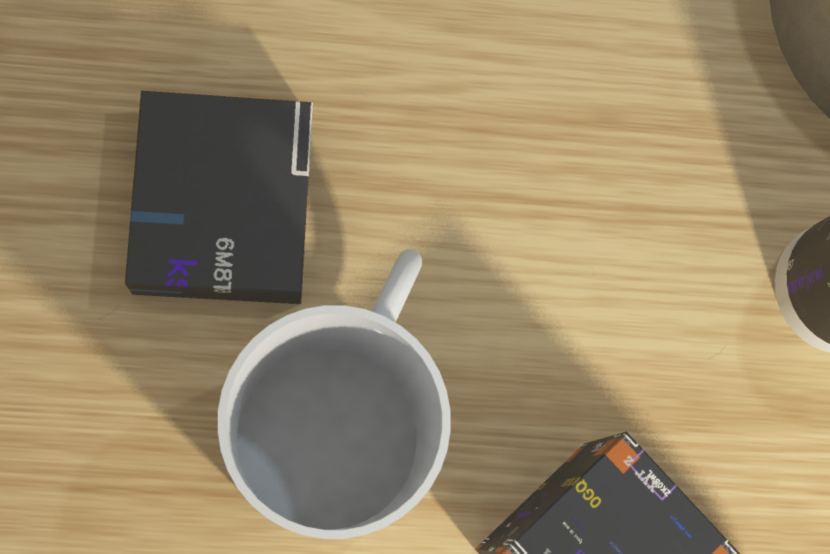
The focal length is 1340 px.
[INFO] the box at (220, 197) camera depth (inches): 22.3
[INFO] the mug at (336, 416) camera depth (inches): 22.8
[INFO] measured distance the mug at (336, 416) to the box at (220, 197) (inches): 4.2
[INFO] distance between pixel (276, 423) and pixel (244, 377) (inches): 2.7
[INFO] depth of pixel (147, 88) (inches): 23.7
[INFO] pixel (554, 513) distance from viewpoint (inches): 19.9
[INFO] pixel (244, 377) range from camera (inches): 20.1
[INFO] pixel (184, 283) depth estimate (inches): 22.0
